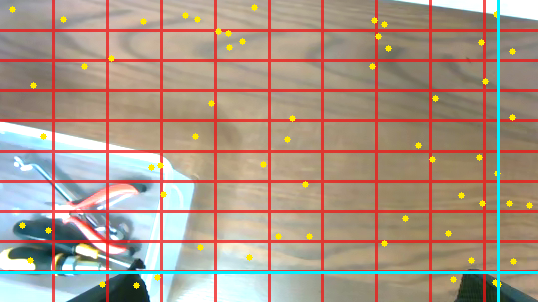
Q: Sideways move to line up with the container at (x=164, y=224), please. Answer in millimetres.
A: left: 125
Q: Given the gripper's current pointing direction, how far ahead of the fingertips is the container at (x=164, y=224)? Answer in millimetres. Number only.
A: 181
